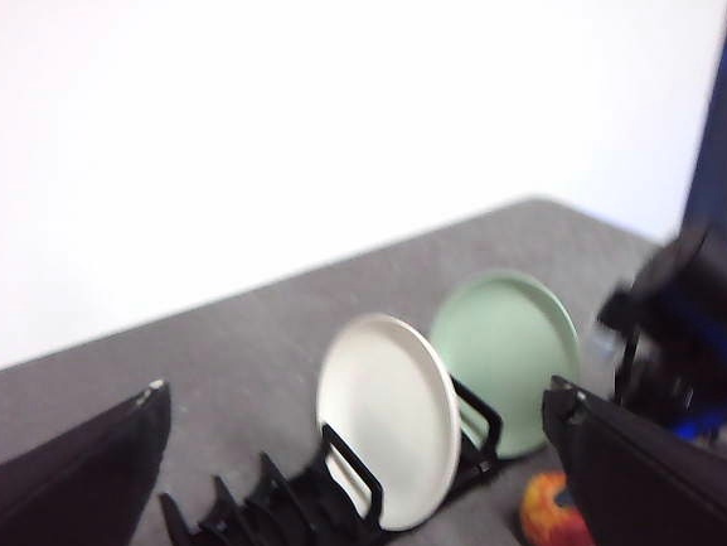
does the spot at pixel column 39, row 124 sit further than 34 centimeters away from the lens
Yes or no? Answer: Yes.
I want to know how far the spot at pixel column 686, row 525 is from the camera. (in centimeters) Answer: Approx. 8.6 centimeters.
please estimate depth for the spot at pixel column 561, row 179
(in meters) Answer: Approx. 1.288 meters.
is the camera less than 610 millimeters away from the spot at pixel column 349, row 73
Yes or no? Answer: No.
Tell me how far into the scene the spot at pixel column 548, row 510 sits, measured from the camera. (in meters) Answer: Approx. 0.513 meters.
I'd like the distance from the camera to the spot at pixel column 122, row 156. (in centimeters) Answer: Approx. 77.3 centimeters.
